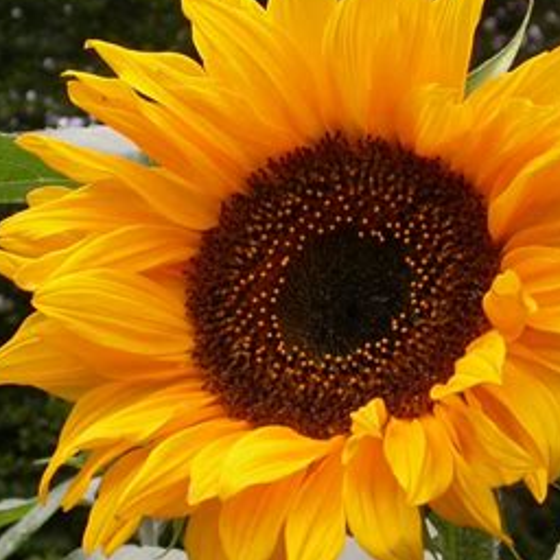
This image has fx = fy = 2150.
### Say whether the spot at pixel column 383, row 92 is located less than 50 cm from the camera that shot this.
No.

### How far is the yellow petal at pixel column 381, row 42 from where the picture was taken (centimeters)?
Along the camera's viewing axis, the yellow petal at pixel column 381, row 42 is 60.7 cm out.

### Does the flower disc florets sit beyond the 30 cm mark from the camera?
Yes.

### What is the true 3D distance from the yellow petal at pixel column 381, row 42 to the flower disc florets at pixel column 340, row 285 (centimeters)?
The yellow petal at pixel column 381, row 42 and the flower disc florets at pixel column 340, row 285 sit about 9.8 cm from each other.

